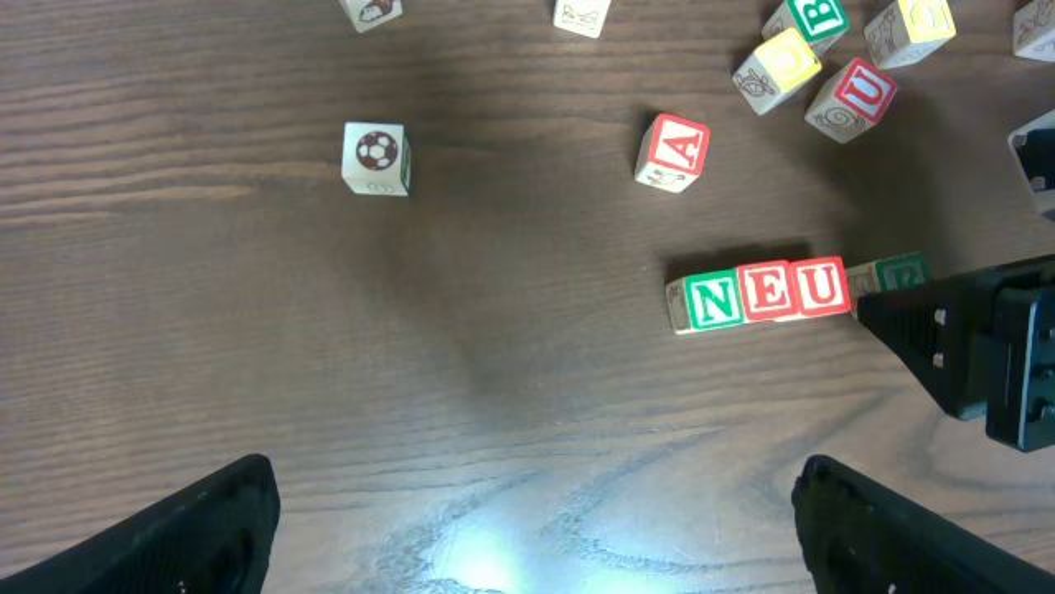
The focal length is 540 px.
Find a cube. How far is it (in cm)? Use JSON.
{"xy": [675, 152], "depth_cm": 28.7}
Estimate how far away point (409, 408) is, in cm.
29.0
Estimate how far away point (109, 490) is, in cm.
27.5
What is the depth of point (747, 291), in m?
0.282
